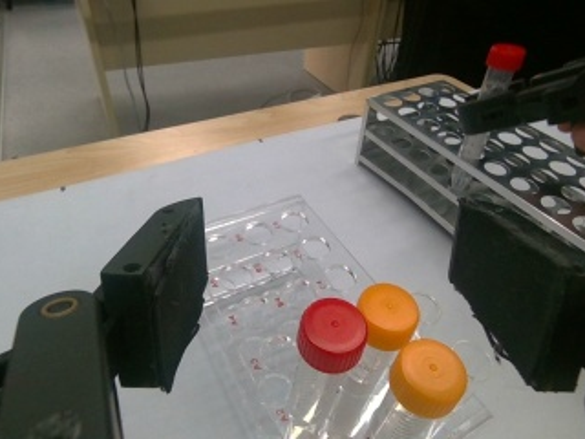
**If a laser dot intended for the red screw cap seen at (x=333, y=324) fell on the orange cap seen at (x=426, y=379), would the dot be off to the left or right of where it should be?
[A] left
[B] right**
B

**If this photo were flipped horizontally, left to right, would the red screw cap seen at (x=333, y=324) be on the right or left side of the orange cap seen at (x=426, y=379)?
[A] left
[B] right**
B

